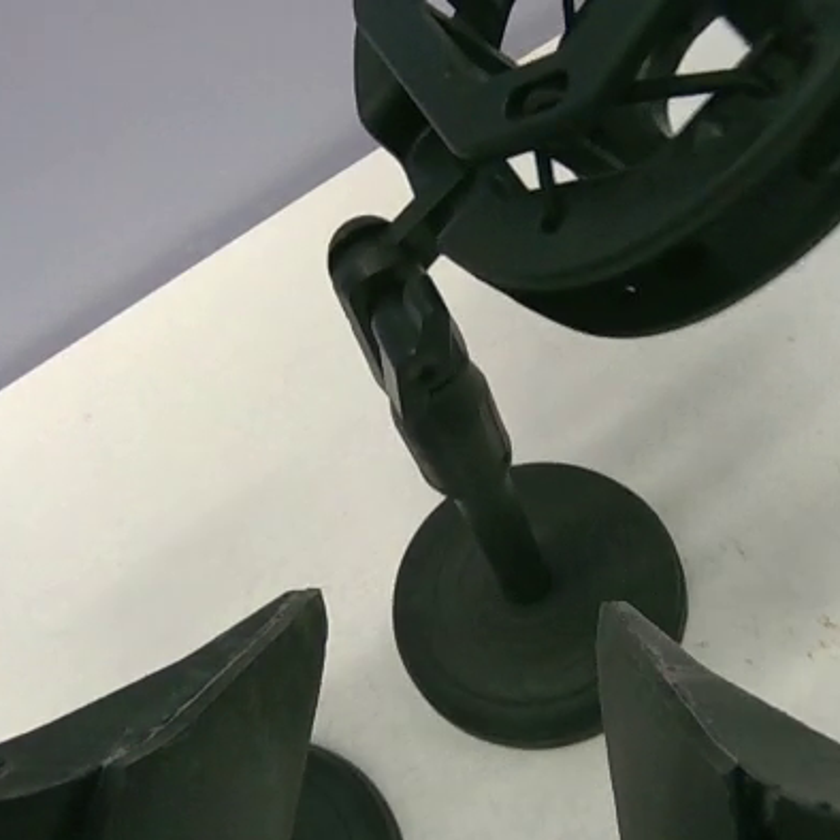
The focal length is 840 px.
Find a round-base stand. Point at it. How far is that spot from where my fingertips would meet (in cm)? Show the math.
Where the fingertips would meet: pixel (455, 617), depth: about 14.9 cm
Round-base stand: pixel (504, 670), depth: about 29.6 cm
Ahead = object depth - fingertip depth = 29.6 - 14.9 = 14.7 cm
Right of the fingertips: about 1.2 cm
Down from the fingertips: about 3.5 cm
Total distance = sqrt(ahead^2 + right^2 + down^2) = sqrt(14.7^2 + 1.2^2 + 3.5^2) = 15.2 cm
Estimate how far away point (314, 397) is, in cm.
39.2
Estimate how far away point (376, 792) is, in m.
0.300
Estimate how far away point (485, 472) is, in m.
0.215
